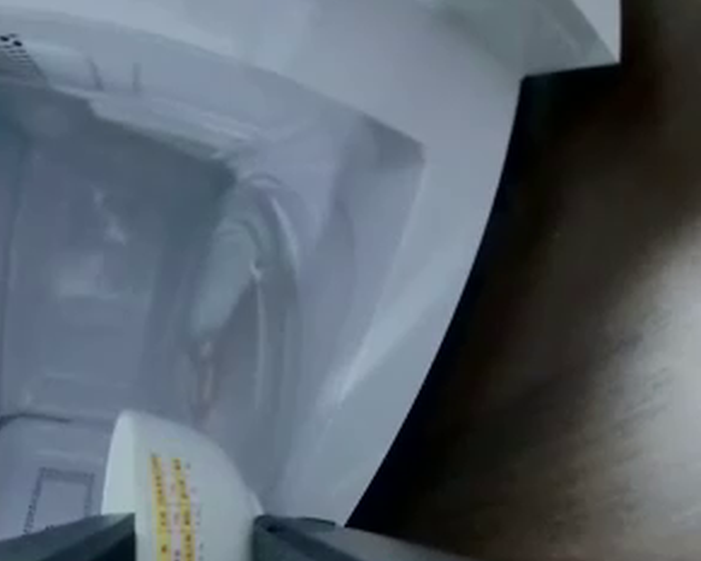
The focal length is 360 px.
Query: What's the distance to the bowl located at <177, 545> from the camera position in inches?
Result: 2.9 inches
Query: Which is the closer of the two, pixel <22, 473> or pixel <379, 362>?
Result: pixel <379, 362>
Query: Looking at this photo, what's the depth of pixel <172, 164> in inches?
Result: 11.4 inches
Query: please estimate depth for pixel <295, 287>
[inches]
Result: 5.7 inches
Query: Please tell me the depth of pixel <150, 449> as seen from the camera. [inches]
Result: 3.5 inches
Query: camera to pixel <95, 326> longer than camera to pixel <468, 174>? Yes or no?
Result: yes
